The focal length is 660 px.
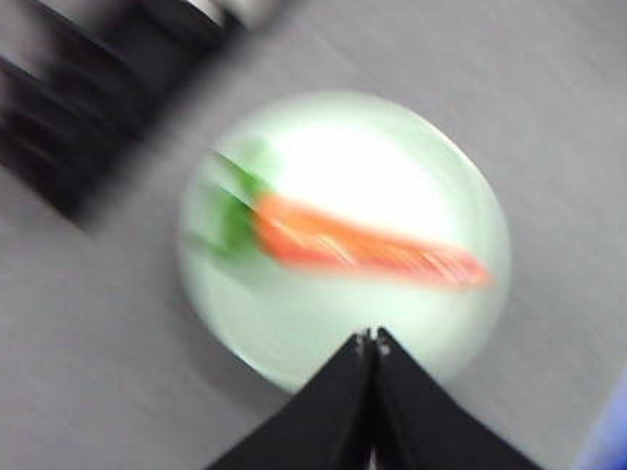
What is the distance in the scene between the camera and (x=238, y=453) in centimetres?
8.7

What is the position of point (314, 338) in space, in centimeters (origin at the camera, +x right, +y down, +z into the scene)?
(0.1, 6.7, 43.1)

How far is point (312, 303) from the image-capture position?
1.450ft

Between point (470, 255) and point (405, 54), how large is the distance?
17.8cm

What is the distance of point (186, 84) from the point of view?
520 mm

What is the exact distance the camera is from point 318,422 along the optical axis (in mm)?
93

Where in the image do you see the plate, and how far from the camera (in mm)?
(318,318), 437 mm

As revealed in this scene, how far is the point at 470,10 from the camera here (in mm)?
522

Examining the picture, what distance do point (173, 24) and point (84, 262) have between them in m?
0.202

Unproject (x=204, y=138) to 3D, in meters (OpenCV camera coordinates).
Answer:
(-0.083, -0.074, 0.515)

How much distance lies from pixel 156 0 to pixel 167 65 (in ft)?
0.194

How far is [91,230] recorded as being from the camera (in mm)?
496

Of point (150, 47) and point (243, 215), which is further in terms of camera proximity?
point (150, 47)

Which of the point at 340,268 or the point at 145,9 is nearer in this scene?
the point at 340,268

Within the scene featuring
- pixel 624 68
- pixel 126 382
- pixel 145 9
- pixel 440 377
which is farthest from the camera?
pixel 145 9

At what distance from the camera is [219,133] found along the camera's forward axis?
0.515m

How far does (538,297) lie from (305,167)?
0.187 meters

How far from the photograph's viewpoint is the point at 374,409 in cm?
11.4
